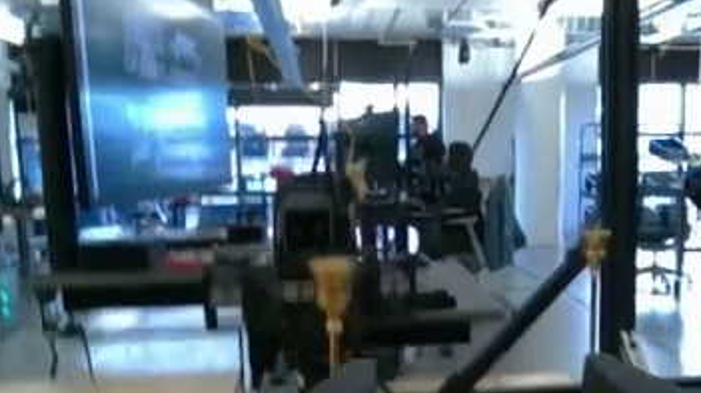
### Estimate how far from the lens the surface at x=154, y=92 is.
128.7 centimeters

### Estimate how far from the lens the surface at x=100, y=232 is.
113.8 centimeters

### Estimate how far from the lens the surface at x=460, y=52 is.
543.7 centimeters

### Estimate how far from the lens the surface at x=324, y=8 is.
510.4 centimeters

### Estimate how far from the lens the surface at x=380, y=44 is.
546.1 centimeters

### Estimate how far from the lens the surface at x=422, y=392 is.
78.5 centimeters

